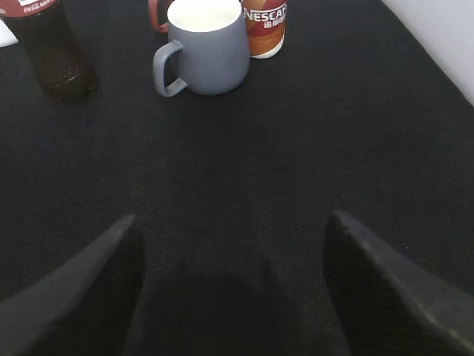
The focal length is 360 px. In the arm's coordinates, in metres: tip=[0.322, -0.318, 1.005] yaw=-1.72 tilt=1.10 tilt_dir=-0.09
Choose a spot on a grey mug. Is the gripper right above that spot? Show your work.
Grey mug: at (204, 48)
Where the gripper would land: (254, 332)
Gap right in the image ≈ -0.028 m
Gap up in the image ≈ 0.199 m
Image right, in the arm's axes = (cos(yaw), sin(yaw)) = (cos(-1.72), sin(-1.72)) = (-0.149, -0.989)
Image up, in the arm's axes = (-sin(yaw), cos(yaw)) = (0.989, -0.149)
Move = gap right * image right + gap up * image up = -0.028 * (-0.149, -0.989) + 0.199 * (0.989, -0.149) = (0.201, -0.002) m
Goal = tip + move = (0.322, -0.318) + (0.201, -0.002) = (0.523, -0.320) m
Length of the move = sqrt(0.201^2 + (-0.002)^2) = 0.201 m
Lined up (within 0.02 m)? 0.201 >= 0.02, so no
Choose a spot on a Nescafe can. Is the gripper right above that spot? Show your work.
Nescafe can: at (265, 26)
Where the gripper would land: (254, 332)
Gap right in the image ≈ 0.024 m
Gap up in the image ≈ 0.249 m
Image right, in the arm's axes = (cos(yaw), sin(yaw)) = (cos(-1.72), sin(-1.72)) = (-0.149, -0.989)
Image up, in the arm's axes = (-sin(yaw), cos(yaw)) = (0.989, -0.149)
Move = gap right * image right + gap up * image up = 0.024 * (-0.149, -0.989) + 0.249 * (0.989, -0.149) = (0.243, -0.061) m
Goal = tip + move = (0.322, -0.318) + (0.243, -0.061) = (0.565, -0.379) m
Length of the move = sqrt(0.243^2 + (-0.061)^2) = 0.251 m
Lined up (within 0.02 m)? 0.251 >= 0.02, so no
